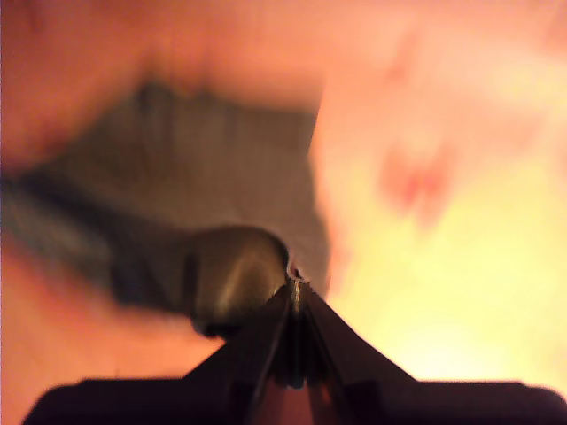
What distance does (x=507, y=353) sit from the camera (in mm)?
224

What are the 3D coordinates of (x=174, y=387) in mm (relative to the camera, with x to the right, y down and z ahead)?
(-16, 24, 56)

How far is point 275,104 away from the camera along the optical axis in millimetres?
340

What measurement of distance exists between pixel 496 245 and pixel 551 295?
40 mm

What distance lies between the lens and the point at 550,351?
0.220 m

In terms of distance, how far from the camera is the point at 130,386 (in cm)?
5.6

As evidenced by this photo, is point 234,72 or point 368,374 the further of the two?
point 234,72

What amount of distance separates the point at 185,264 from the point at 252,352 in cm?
19.2

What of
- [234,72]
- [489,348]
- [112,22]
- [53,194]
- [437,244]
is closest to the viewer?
[489,348]

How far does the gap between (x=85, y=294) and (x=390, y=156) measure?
23.7 cm

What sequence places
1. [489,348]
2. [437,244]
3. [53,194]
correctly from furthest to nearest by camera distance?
[53,194] > [437,244] > [489,348]

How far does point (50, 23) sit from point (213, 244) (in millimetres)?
362

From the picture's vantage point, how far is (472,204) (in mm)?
274

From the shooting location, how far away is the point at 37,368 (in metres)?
0.261

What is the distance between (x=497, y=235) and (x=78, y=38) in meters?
0.437

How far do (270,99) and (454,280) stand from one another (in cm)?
20.5

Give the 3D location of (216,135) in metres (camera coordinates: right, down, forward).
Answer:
(-0.059, -0.063, 0.329)

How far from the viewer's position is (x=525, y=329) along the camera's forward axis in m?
0.229

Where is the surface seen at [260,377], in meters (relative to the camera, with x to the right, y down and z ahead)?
(-0.005, 0.032, 0.079)

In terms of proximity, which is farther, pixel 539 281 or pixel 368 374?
pixel 539 281

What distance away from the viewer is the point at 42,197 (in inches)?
12.38

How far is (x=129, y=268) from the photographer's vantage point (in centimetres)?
27.6

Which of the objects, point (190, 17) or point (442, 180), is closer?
point (442, 180)
